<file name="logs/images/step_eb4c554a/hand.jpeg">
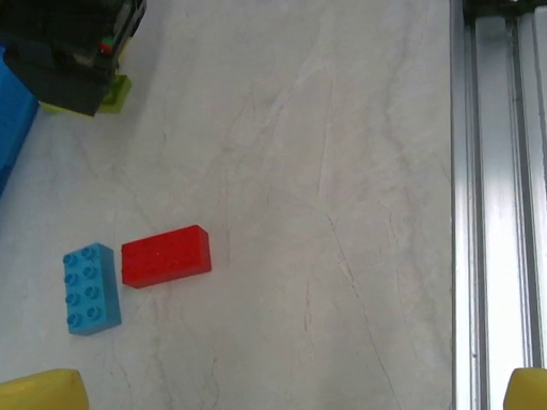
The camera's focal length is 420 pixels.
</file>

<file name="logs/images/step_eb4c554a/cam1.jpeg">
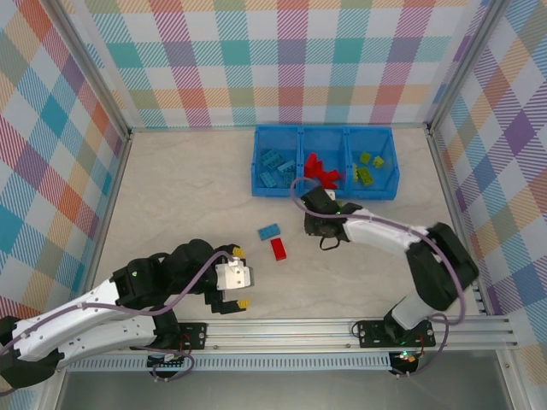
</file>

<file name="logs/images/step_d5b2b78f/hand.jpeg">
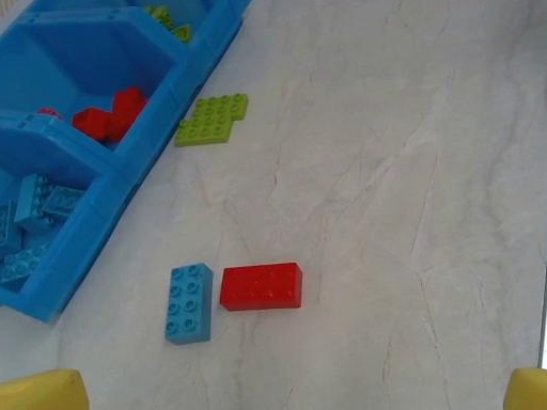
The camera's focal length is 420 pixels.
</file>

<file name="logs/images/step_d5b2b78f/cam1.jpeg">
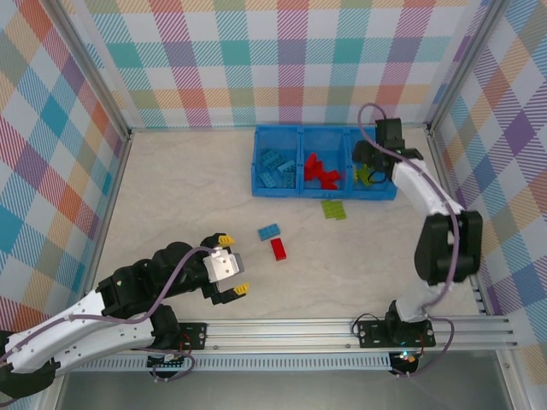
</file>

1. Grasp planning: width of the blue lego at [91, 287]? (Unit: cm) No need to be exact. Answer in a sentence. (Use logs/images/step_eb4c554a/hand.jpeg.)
The real width of the blue lego at [91, 287] is roughly 4 centimeters.
